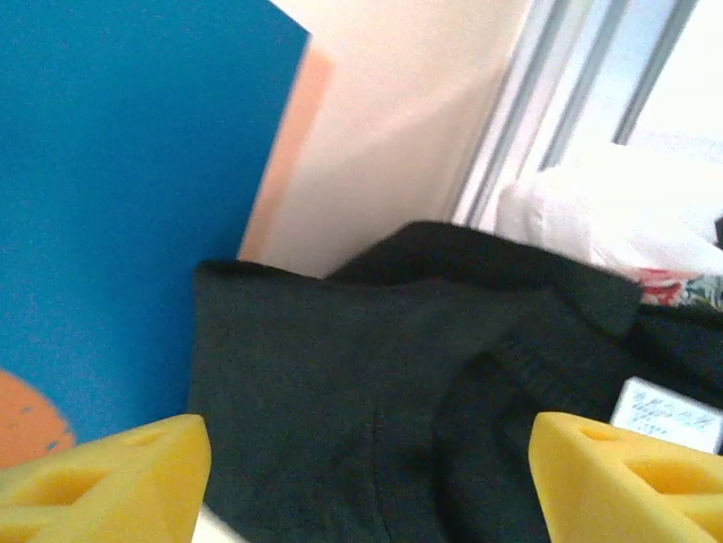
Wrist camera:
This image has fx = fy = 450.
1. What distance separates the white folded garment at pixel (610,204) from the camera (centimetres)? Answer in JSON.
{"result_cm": 17.8}
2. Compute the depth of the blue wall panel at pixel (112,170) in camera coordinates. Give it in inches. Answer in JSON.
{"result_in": 4.4}
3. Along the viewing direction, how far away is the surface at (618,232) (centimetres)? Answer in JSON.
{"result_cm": 17.5}
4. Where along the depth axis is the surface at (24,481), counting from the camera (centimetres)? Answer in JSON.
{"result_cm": 6.6}
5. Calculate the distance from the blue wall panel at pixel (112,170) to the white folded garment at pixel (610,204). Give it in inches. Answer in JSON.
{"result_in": 6.9}
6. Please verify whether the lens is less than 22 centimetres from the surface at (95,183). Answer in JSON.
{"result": true}
